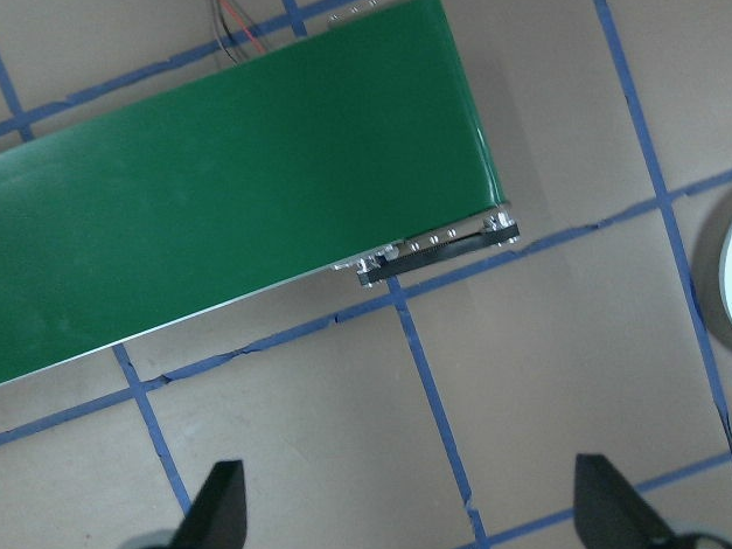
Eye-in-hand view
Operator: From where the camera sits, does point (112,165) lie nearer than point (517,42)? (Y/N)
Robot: Y
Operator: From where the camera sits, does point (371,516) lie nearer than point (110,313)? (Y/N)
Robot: N
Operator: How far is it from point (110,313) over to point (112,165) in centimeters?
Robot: 10.4 cm
